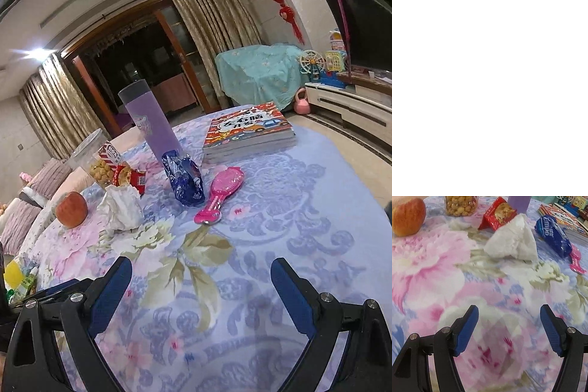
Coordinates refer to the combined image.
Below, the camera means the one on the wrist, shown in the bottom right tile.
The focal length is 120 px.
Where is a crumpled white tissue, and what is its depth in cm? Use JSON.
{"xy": [514, 241], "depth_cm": 16.4}
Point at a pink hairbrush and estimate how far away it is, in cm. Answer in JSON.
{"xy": [576, 261], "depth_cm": 23.5}
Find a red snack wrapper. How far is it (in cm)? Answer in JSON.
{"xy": [497, 215], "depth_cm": 21.7}
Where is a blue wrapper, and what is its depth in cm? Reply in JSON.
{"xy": [552, 237], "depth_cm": 22.8}
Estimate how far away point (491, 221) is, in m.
0.21
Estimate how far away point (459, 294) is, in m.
0.14
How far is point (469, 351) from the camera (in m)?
0.10
